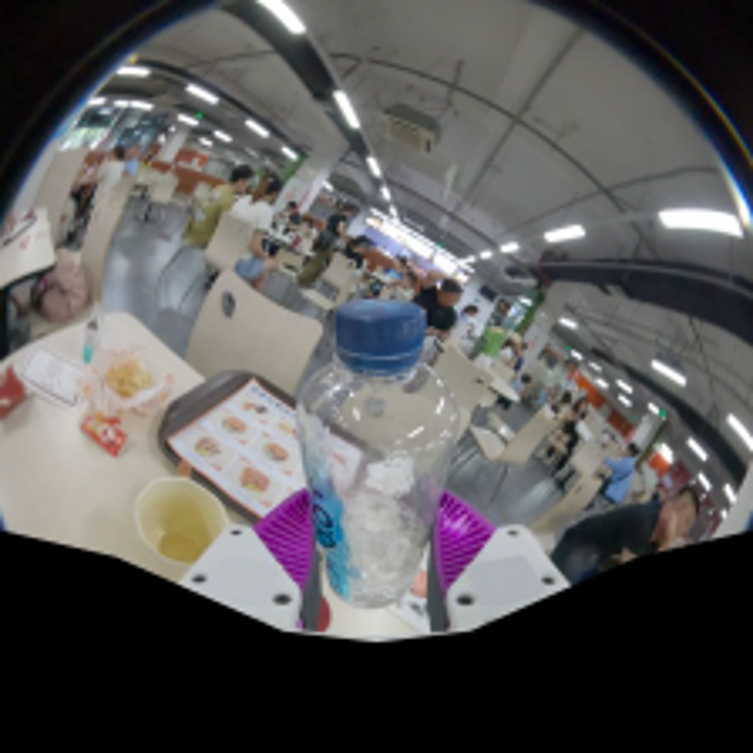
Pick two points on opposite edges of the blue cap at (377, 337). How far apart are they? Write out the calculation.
True size ≈ 2.4 cm
Opposite edges: (337, 337), (421, 337)
Size in the image = 421 - 337 = 84 px
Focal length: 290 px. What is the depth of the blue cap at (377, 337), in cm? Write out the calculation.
Depth = focal length · true size / size in the image = 290 · 2.4 / 84 = 8.3 cm
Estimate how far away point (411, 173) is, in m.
5.162
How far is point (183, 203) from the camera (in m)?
3.974
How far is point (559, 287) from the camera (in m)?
5.730
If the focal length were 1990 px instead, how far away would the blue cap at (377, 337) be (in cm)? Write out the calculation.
Depth = focal length · true size / size in the image = 1990 · 2.4 / 84 = 56.9 cm
